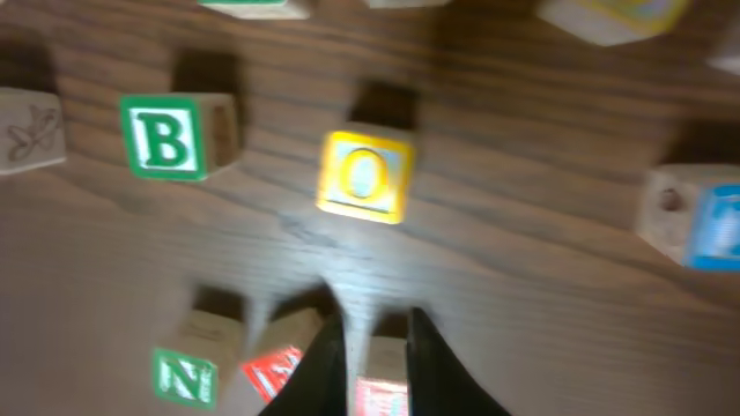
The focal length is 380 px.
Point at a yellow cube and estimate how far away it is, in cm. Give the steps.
Pixel: (368, 150)
Opposite edges: (322, 164), (409, 179)
Size in the image = sqrt((409 - 322)**2 + (179 - 164)**2) = 88 px
Physical size ~ 3.0 cm
Depth = focal length * physical size / size in the image = 380 * 3.0 / 88 = 13.0 cm
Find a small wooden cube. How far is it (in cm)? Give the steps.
Pixel: (31, 126)
Opposite edges: (32, 91), (32, 168)
Size in the image = 168 - 91 = 77 px
Physical size ~ 3.2 cm
Depth = focal length * physical size / size in the image = 380 * 3.2 / 77 = 15.8 cm
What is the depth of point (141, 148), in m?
0.14
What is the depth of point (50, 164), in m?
0.18
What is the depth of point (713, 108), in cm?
13.8
